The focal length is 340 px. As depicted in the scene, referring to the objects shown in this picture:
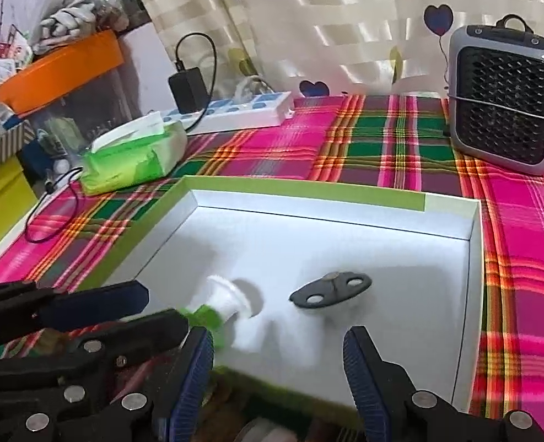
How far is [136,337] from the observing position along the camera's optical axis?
12.5 centimetres

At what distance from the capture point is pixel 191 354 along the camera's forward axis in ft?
0.309

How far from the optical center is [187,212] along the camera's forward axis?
30.6 centimetres

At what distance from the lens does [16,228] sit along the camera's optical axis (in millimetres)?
425

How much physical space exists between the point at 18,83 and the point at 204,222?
18.66 inches

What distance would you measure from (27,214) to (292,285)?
19.07 inches

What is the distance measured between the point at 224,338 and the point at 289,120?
33.8cm

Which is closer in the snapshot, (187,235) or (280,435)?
(280,435)

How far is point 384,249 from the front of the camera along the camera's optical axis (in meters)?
0.222

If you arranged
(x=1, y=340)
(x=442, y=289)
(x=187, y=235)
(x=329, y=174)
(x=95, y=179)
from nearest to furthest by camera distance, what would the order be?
(x=1, y=340) → (x=442, y=289) → (x=187, y=235) → (x=329, y=174) → (x=95, y=179)

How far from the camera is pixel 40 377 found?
0.276ft

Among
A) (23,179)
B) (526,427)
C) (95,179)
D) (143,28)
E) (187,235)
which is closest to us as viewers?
(526,427)

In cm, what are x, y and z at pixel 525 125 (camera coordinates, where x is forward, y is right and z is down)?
(22.8, 22.1, -8.9)

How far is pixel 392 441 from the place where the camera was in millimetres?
62

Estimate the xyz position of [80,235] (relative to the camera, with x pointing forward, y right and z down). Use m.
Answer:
(0.340, -0.216, 0.013)

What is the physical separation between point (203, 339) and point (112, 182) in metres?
0.341

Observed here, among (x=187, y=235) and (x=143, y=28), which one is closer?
(x=187, y=235)

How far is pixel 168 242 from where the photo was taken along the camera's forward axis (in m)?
0.284

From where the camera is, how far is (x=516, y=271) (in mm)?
180

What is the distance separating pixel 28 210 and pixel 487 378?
2.049 feet

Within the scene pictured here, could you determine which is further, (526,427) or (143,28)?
(143,28)

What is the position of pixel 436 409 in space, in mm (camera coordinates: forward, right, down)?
(67, 41, 45)

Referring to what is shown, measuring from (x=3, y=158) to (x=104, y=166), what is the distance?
0.205 meters
